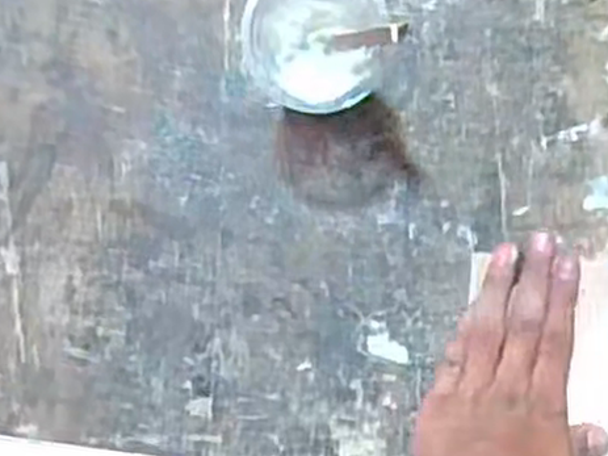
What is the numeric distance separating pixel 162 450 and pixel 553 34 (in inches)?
13.18

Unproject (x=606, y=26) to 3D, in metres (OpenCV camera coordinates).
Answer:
(0.178, -0.119, 0.539)

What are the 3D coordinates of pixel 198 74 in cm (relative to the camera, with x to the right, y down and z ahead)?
(-6.0, -8.9, 54.8)

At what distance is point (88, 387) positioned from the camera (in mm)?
553

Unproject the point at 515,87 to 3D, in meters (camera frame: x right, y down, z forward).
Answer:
(0.125, -0.083, 0.542)

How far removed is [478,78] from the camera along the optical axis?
54.2 cm

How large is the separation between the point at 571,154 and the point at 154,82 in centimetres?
24.8

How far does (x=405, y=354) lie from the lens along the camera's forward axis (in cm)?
54.8

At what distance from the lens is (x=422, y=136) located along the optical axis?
0.544m

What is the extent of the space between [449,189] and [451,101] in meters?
0.052

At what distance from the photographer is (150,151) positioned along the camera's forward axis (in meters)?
0.548

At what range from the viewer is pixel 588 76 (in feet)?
1.773

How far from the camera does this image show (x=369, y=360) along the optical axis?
54.8 centimetres

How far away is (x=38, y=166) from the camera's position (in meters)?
0.549

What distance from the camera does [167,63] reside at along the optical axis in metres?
0.547

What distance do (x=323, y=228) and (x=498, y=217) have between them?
0.339 feet

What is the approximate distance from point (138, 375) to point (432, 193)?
20.2 cm

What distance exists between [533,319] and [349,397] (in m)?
0.118
